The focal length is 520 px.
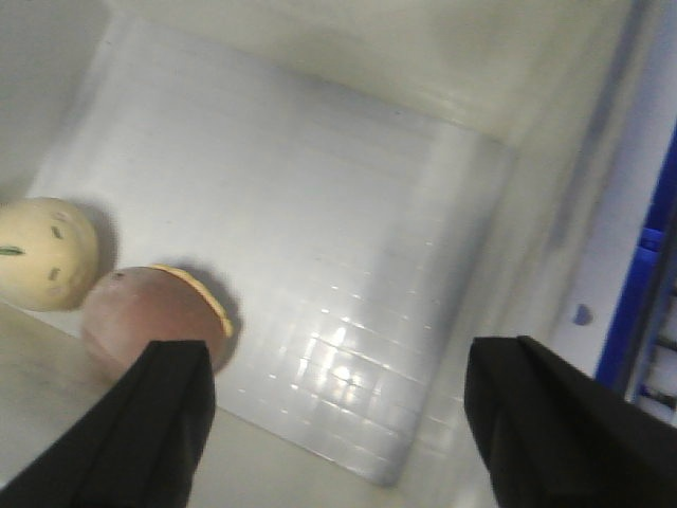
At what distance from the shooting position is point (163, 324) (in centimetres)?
30.2

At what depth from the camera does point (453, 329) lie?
1.128ft

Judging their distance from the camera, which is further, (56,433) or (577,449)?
(56,433)

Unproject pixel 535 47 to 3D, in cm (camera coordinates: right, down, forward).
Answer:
(9.7, -9.4, 25.9)

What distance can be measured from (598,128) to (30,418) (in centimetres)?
25.9

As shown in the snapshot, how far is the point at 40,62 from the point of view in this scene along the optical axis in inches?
15.70

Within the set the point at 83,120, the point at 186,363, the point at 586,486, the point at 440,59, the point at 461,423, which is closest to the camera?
the point at 586,486

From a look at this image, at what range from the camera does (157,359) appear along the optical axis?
0.10 meters

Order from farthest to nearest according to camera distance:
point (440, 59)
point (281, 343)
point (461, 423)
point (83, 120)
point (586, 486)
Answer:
point (83, 120) → point (281, 343) → point (440, 59) → point (461, 423) → point (586, 486)

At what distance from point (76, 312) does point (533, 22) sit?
1.118 feet

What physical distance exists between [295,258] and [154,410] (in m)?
0.29

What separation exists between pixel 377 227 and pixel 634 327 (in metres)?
0.20

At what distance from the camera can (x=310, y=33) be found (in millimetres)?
348

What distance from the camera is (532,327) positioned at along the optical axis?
0.18 meters

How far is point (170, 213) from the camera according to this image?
1.315ft

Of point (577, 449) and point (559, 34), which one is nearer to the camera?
point (577, 449)

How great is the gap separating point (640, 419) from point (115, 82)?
0.46 metres

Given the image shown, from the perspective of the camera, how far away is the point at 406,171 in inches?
15.20

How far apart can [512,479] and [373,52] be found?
0.29 metres

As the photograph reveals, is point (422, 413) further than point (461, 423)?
Yes

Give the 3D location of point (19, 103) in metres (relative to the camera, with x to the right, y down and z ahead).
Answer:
(-0.239, -0.100, 0.393)

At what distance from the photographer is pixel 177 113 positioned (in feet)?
1.39

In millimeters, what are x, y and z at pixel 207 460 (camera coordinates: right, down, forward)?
(-72, 124, 290)
